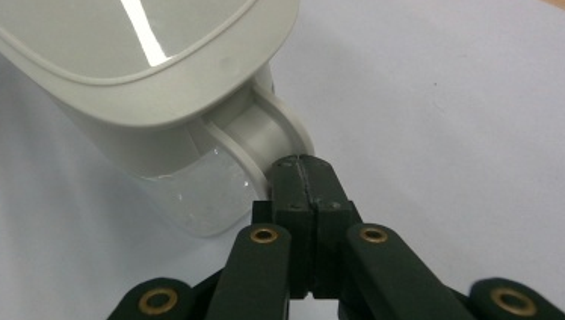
<question>Estimate the camera's range to point (379, 196).
A: 6.9 inches
B: 10.5 inches</question>
<answer>A</answer>
<question>what depth is point (532, 233) at
A: 2.3 inches
B: 6.3 inches
C: 3.8 inches</question>
<answer>B</answer>
<question>Which is closer to the camera if you compare point (455, 50) and point (185, 153)?
A: point (185, 153)
B: point (455, 50)</question>
<answer>A</answer>
<question>Please compare point (544, 290) and point (70, 124) and say which is nearer to the camera.
A: point (544, 290)
B: point (70, 124)</question>
<answer>A</answer>
<question>What depth does the camera see point (538, 228) at?
A: 3.0 inches
B: 6.3 inches
C: 28.6 inches
D: 13.4 inches</question>
<answer>B</answer>
